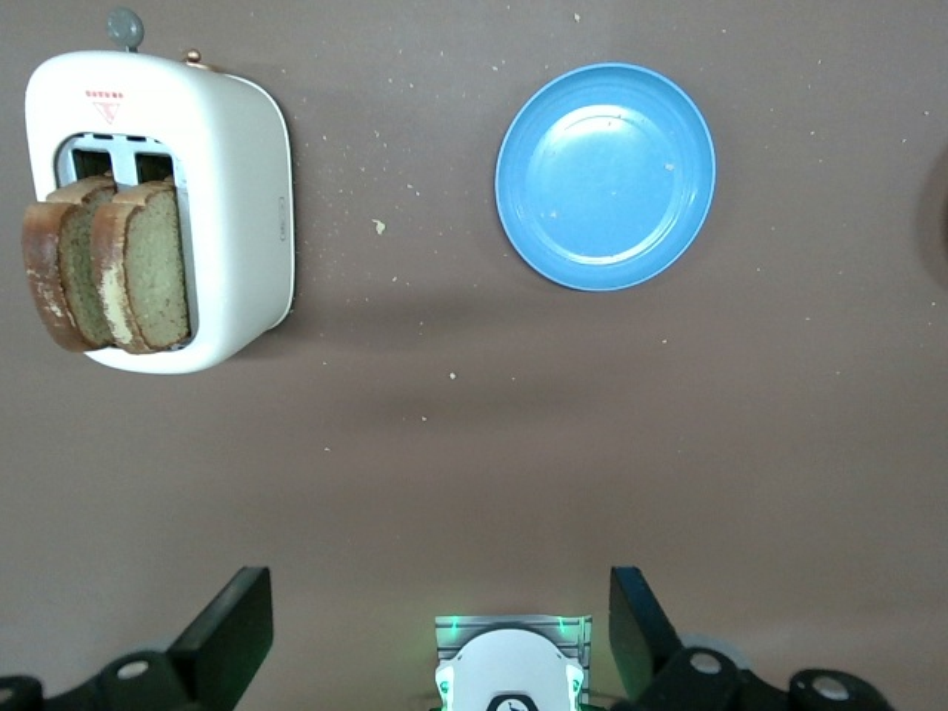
Would it be wrong to say the toaster is in the right half of the picture?
Yes
Moving the toaster which way, right or left, would make it more off-centre in the picture?
Left
